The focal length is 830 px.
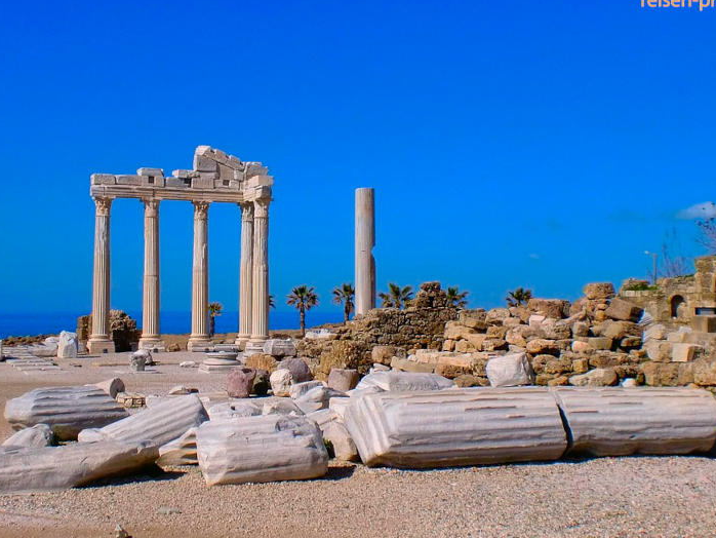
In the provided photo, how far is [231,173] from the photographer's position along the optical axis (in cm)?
3258

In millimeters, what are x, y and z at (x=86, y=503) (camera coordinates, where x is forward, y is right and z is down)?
(6986, -2296, 1984)

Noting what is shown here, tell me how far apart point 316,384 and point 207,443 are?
6.35 metres

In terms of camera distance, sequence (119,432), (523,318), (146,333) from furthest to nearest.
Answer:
1. (146,333)
2. (523,318)
3. (119,432)

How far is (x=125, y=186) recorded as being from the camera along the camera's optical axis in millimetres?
31337

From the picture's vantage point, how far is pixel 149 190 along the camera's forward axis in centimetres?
3141

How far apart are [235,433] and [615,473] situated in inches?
140

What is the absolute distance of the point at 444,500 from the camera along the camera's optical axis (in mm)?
6955

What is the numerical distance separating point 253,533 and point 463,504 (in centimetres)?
175

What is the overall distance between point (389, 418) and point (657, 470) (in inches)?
101

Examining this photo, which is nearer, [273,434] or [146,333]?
[273,434]

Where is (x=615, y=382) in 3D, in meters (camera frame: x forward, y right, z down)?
(14.14, 4.33, 1.91)

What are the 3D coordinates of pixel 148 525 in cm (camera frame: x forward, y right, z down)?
(640, -162, 198)

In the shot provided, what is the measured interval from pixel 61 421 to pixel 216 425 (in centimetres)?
274

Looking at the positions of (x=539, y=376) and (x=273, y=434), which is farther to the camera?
(x=539, y=376)

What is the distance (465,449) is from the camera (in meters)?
8.00

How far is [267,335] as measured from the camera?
31.3m

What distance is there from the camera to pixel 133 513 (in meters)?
6.71

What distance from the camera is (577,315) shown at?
636 inches

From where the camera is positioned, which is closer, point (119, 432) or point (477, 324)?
point (119, 432)

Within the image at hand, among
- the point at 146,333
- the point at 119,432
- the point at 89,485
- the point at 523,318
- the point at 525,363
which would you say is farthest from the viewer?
the point at 146,333

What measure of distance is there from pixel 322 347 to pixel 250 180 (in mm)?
14214

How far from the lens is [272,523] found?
21.1 feet
